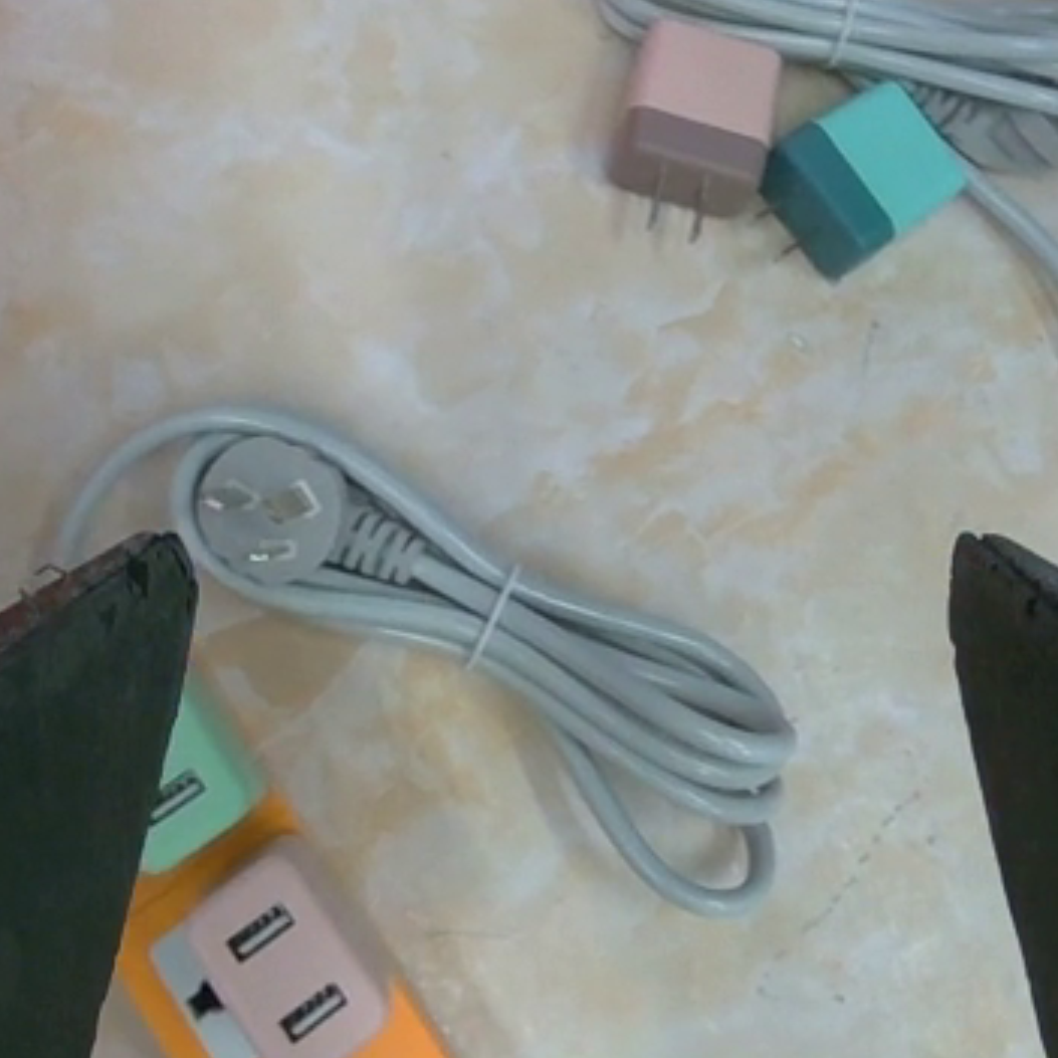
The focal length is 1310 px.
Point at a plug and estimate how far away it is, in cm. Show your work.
Pixel: (860, 182)
Edge pixels: (786, 225), (931, 127)
Span in the image = sqrt((931 - 786)^2 + (225 - 127)^2) = 175 px
Actual span ≈ 5.0 cm
Depth = focal length * actual span / span in the image = 1310 * 5.0 / 175 = 37.4 cm
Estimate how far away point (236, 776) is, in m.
0.255
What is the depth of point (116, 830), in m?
0.126
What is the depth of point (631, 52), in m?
0.395
